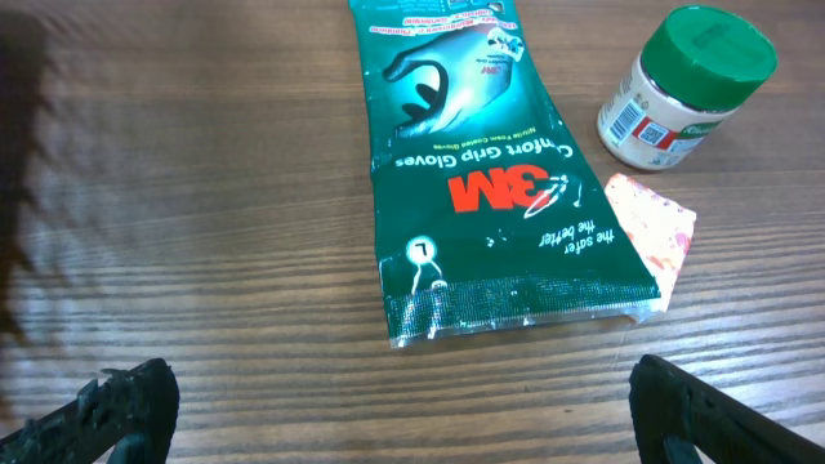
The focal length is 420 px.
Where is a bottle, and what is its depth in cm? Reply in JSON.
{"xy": [705, 62], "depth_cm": 23.0}
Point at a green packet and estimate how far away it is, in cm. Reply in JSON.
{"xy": [505, 253], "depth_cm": 22.0}
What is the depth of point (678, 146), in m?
0.272
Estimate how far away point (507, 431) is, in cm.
20.5
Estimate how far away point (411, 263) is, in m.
0.215
